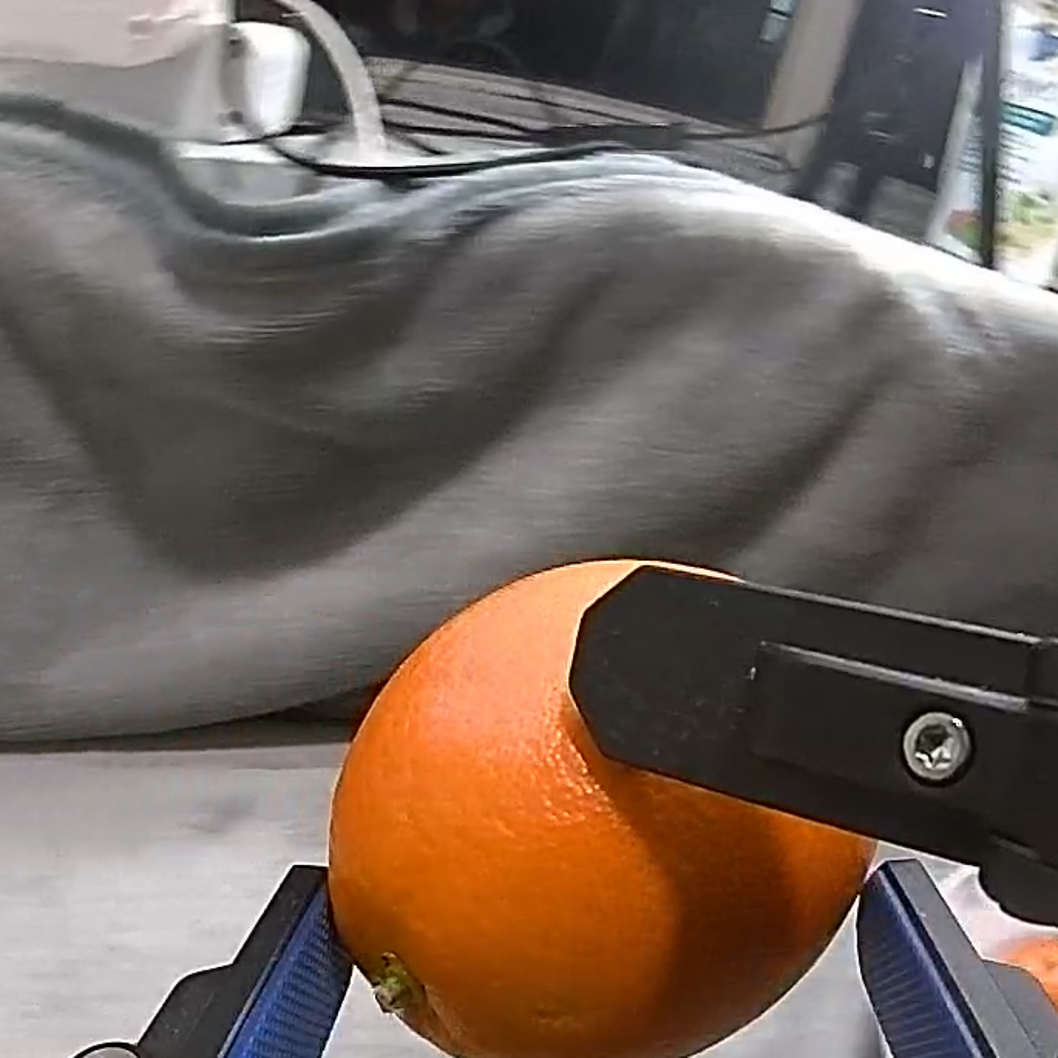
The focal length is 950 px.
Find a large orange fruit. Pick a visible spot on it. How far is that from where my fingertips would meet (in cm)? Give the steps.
Where the fingertips would meet: pixel (606, 879), depth ≈ 13.1 cm
Large orange fruit: pixel (561, 912), depth ≈ 9.2 cm
Forward = object depth - fingertip depth = 9.2 - 13.1 = -3.9 cm
Right of the fingertips ≈ -0.4 cm
Down from the fingertips ≈ -0.7 cm
Distance = √(forward² + right² + down²) = √((-3.9)² + (-0.4)² + (-0.7)²) = 4.0 cm
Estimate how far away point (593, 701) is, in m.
0.091
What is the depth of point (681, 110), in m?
0.974
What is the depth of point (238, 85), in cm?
24.3
